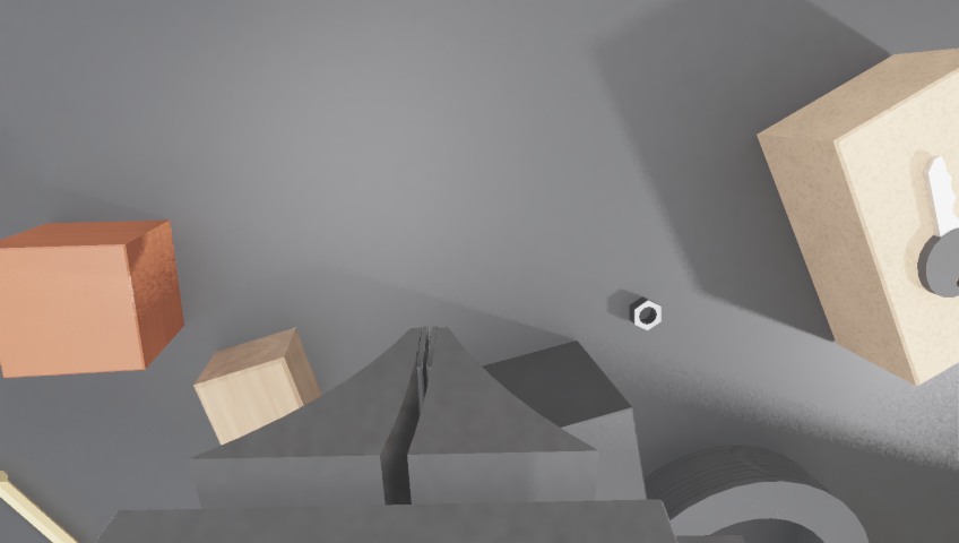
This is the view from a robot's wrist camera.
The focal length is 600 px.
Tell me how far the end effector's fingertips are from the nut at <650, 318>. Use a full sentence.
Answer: Distance from the claw tips to the nut at <650, 318> is estimated at 10.4cm.
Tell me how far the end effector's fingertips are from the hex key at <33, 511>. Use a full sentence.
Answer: Distance from the claw tips to the hex key at <33, 511> is estimated at 15.8cm.
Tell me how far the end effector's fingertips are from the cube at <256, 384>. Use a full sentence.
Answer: Distance from the claw tips to the cube at <256, 384> is estimated at 6.4cm.
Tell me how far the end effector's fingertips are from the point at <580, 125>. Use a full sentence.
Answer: Distance from the claw tips to the point at <580, 125> is estimated at 9.7cm.
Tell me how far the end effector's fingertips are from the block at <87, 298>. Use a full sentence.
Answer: Distance from the claw tips to the block at <87, 298> is estimated at 9.0cm.
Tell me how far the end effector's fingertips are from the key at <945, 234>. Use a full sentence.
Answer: Distance from the claw tips to the key at <945, 234> is estimated at 15.7cm.
